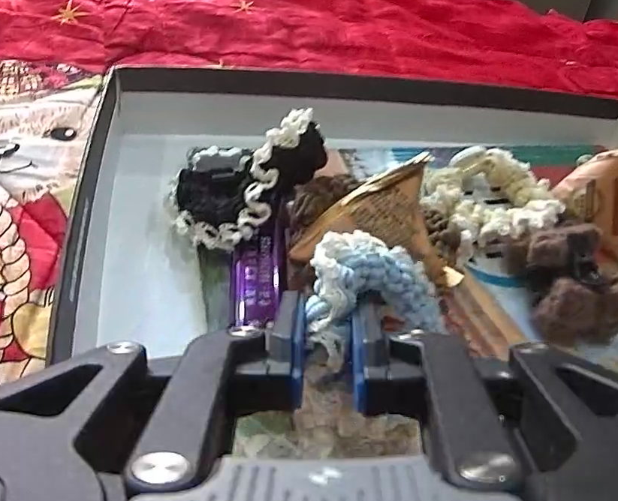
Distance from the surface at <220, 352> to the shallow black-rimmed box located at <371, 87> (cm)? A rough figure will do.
The distance of the shallow black-rimmed box located at <371, 87> from the surface at <220, 352> is about 22 centimetres.
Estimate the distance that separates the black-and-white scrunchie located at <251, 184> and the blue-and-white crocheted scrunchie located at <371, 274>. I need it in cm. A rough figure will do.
The black-and-white scrunchie located at <251, 184> and the blue-and-white crocheted scrunchie located at <371, 274> sit about 8 centimetres from each other.
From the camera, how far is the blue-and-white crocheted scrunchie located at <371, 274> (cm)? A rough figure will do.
The distance between the lens and the blue-and-white crocheted scrunchie located at <371, 274> is 15 centimetres.
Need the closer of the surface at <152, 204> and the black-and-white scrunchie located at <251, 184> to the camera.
Checking the surface at <152, 204> against the black-and-white scrunchie located at <251, 184>, the one with less depth is the black-and-white scrunchie located at <251, 184>.
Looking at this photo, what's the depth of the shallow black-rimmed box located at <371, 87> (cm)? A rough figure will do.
The shallow black-rimmed box located at <371, 87> is at a depth of 28 centimetres.
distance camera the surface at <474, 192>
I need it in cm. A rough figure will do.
The surface at <474, 192> has a depth from the camera of 27 centimetres.
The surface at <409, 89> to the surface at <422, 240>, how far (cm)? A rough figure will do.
The straight-line distance between the surface at <409, 89> and the surface at <422, 240> is 12 centimetres.
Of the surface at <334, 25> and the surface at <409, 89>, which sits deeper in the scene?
When the surface at <334, 25> and the surface at <409, 89> are compared by camera distance, the farther is the surface at <334, 25>.
